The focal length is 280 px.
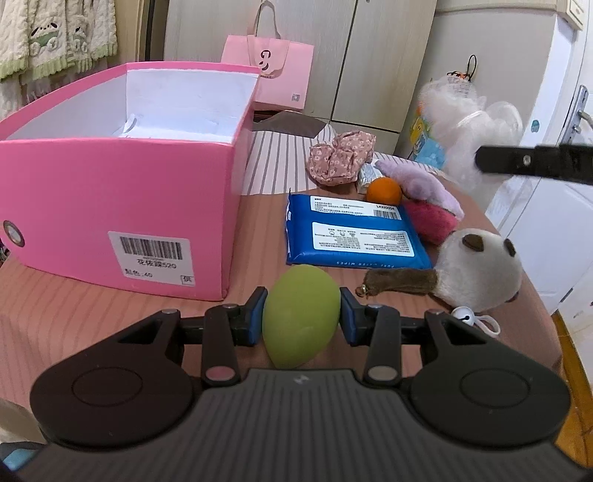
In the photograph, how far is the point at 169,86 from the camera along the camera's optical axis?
1.038 feet

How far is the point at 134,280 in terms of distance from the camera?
0.496 ft

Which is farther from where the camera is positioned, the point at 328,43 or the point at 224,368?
the point at 328,43

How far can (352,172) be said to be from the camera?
288 millimetres

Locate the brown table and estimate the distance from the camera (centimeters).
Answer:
(93, 308), 14.1 centimeters

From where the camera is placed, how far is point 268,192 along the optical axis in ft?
0.945

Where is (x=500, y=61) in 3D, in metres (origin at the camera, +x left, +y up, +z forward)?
(-0.591, 0.495, 0.540)

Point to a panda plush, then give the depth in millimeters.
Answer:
(478, 267), 179 millimeters

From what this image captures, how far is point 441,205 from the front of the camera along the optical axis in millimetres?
271

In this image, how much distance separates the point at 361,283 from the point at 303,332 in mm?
105

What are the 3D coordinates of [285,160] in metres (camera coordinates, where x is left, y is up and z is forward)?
(0.019, 0.090, 0.355)

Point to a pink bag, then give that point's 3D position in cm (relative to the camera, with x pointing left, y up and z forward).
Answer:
(271, 74), at (9.7, 52.0, 82.7)

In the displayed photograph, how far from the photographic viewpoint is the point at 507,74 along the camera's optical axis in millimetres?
522

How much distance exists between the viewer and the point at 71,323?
0.415 feet

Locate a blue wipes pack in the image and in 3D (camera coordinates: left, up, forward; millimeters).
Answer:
[352,234], at (-45, -4, 233)

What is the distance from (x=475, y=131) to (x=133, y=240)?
223 mm

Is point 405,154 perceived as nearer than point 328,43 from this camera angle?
No

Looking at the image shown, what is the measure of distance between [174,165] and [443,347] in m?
0.119

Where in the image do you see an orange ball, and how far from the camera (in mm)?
(384, 191), 275 mm

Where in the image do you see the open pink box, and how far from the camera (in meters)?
[122,208], 0.115 meters

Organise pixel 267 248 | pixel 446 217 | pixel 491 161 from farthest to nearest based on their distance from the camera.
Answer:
pixel 446 217, pixel 267 248, pixel 491 161

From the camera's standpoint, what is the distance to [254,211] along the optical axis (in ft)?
0.846

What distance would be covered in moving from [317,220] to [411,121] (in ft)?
3.619
